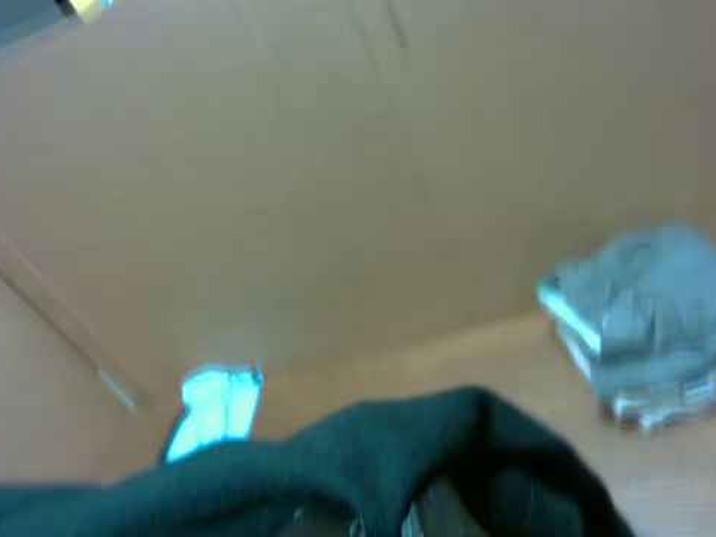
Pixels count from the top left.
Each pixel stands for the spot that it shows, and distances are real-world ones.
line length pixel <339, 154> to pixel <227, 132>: 7.3 inches
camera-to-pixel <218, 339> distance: 42.4 inches
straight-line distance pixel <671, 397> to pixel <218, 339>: 33.7 inches
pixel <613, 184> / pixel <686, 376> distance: 12.8 inches
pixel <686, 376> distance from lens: 23.9 inches
